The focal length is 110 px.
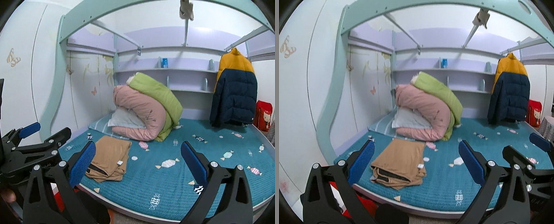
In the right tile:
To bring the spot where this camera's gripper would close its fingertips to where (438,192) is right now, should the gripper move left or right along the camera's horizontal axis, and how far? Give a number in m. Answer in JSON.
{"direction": "right", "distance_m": 0.107}

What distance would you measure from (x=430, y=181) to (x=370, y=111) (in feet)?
2.719

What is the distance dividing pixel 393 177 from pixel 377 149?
36.0cm

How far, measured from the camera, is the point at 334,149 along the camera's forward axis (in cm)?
54.5

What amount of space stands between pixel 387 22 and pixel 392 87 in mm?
883

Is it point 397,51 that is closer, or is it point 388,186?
point 388,186

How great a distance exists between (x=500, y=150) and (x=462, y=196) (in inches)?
21.00

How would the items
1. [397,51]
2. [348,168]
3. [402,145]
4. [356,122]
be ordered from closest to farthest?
[348,168], [402,145], [356,122], [397,51]

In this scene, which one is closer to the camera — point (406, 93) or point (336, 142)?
point (336, 142)

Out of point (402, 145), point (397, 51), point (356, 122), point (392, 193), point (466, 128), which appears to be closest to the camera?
point (392, 193)

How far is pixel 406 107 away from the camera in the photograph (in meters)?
0.915

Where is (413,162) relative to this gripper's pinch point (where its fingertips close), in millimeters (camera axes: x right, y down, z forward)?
(-14, 218, 351)

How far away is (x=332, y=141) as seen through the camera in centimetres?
53.8

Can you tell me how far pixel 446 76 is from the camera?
3.792 feet

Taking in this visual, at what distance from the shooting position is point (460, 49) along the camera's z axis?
1.049 meters

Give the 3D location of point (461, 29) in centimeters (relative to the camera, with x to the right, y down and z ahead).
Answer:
(55.1, -100.0, 91.7)

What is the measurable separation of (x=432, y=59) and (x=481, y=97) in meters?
0.781

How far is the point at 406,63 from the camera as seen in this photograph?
1.261 m

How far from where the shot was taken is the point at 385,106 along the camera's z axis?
1244 mm

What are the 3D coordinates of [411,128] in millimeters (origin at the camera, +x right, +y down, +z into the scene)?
(-42, 135, 854)

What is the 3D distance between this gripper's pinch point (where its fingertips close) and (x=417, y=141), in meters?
0.752

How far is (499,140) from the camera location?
730 mm

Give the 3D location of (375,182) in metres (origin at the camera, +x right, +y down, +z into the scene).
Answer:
(-0.218, 0.383, 0.439)

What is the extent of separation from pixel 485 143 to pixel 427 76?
79.5cm

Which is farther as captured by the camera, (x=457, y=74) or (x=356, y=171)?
(x=457, y=74)

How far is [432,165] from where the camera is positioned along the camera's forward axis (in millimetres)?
591

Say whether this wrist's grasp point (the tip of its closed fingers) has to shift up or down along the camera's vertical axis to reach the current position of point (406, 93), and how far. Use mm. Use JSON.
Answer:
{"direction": "up", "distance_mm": 181}
